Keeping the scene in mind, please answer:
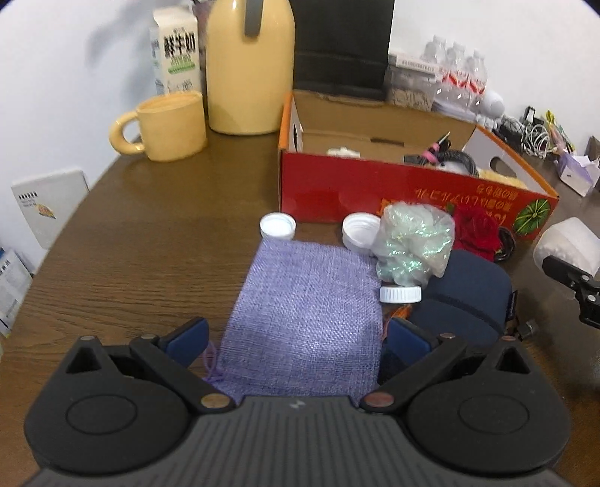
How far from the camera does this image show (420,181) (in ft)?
0.716

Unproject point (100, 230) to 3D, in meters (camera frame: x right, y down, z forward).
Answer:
(-0.202, -0.021, 0.235)

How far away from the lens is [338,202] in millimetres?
239

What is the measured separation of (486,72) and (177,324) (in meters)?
0.886

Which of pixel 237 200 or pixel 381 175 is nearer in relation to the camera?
pixel 381 175

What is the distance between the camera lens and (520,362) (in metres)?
0.065

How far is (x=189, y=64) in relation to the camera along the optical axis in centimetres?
38.7

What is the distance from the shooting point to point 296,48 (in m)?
0.430

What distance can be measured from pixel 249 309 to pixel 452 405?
0.450 ft

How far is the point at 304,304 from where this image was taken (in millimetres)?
176

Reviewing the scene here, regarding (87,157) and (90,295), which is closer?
(90,295)

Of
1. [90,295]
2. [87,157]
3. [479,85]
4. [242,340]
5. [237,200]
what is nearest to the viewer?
[242,340]

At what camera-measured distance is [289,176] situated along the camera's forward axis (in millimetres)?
219

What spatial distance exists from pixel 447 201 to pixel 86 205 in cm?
39.6

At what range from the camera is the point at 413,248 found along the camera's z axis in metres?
0.170

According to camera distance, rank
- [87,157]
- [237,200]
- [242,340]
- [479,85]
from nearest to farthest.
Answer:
1. [242,340]
2. [237,200]
3. [479,85]
4. [87,157]

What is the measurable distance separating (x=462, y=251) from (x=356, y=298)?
102mm

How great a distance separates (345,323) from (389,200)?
12.4 centimetres

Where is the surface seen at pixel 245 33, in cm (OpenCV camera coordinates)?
(-6.9, -28.5, 27.9)

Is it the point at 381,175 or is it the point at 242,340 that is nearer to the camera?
the point at 242,340

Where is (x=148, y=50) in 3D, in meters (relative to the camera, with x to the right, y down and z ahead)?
(-0.352, -0.470, 0.460)

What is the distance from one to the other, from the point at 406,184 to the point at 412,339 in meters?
0.154

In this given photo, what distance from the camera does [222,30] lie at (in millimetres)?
289
